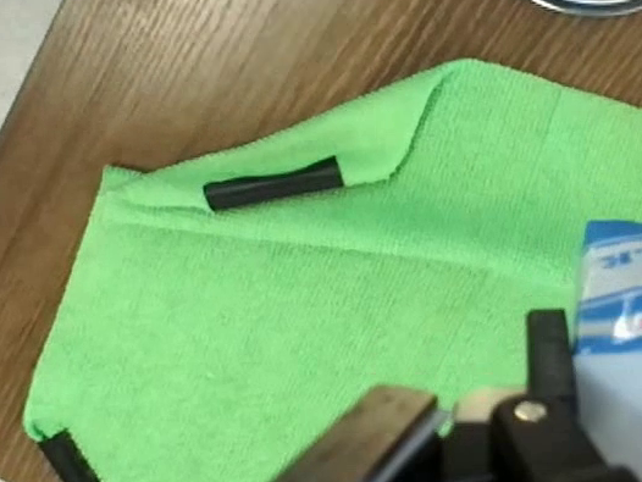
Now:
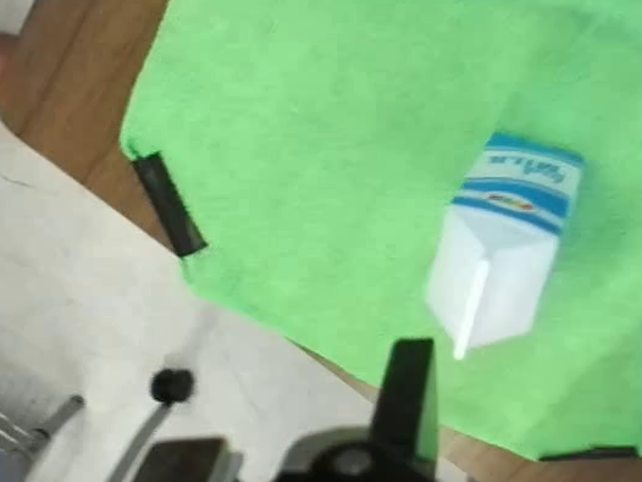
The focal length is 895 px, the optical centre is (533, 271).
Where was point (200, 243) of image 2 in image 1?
out of view
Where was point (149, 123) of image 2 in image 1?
[53, 403]
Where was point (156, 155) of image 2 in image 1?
[63, 433]
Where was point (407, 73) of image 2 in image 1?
[318, 330]
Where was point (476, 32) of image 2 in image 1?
[383, 287]
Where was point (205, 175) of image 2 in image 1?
[117, 445]
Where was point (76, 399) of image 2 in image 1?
out of view
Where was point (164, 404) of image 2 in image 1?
out of view
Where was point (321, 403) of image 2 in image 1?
out of view
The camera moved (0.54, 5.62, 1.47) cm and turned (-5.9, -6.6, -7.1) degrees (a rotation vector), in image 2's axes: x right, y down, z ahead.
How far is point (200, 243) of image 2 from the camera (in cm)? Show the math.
In image 1: out of view, so can't triangulate
Depth by eye ≈ 40.5 cm
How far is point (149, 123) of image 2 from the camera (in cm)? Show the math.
In image 1: (53, 403)
Lens distortion: small
Corrected for the turn = (53, 403) rotated by (5.9, 6.6, 7.1) degrees = (175, 255)
Shift in y = 255 - 123 = 132 px
Pixels from centre = 255 - 271 = -16 px
Depth = (focal length × move down - pixels from centre × move ahead) / shift = (895 × 5.62 - (-16) × 1.47) / 132 = (5029.9 - (-23.52)) / 132 = 5053.42 / 132 = 38.3 cm
